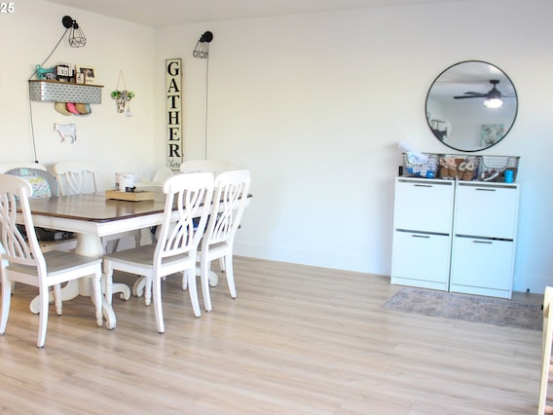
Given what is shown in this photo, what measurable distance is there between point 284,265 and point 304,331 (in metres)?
1.75

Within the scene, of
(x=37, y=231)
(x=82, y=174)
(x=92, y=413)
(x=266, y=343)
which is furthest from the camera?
(x=82, y=174)

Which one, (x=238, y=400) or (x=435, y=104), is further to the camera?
(x=435, y=104)

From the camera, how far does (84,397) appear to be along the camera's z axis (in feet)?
8.38

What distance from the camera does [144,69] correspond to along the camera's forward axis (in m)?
5.77

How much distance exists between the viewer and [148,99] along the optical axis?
588 centimetres

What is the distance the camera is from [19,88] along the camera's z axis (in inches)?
179

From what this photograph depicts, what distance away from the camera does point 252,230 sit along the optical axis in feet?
18.1

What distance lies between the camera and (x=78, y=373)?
2804mm

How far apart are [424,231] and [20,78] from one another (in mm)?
3504

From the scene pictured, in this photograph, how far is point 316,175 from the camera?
16.8 feet

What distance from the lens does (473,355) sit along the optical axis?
10.3 ft

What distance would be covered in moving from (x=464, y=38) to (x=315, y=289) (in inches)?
91.9

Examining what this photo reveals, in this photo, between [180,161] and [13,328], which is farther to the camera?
[180,161]

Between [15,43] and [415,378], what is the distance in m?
3.92

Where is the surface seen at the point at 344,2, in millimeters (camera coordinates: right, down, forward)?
(558, -1688, 4566)

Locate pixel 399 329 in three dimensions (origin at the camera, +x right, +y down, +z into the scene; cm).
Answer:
(78, 78, 352)

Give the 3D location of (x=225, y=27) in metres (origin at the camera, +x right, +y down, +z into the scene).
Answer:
(-0.50, -1.75, 5.41)

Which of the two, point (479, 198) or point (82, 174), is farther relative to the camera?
point (82, 174)

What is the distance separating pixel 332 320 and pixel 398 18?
2594mm

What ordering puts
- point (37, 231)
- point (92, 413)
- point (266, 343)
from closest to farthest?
point (92, 413), point (266, 343), point (37, 231)

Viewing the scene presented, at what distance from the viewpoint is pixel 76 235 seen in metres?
4.18

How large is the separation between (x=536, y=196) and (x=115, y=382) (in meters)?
3.38
